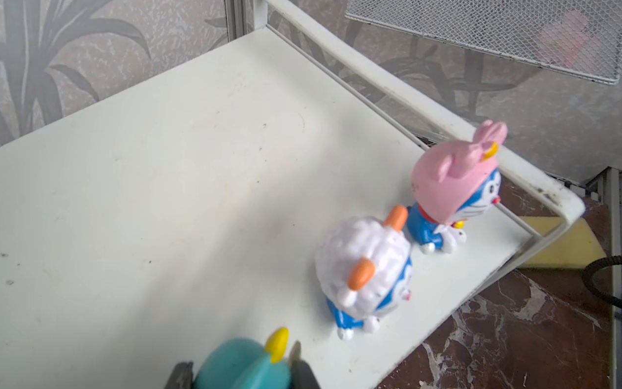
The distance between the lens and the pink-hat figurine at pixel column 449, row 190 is 125 mm.
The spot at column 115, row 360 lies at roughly 112 mm from the camera.
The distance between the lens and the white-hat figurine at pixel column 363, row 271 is 96 mm.
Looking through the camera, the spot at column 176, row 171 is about 161 mm away.
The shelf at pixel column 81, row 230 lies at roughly 137 mm from the camera.
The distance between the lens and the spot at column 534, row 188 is 147 mm.
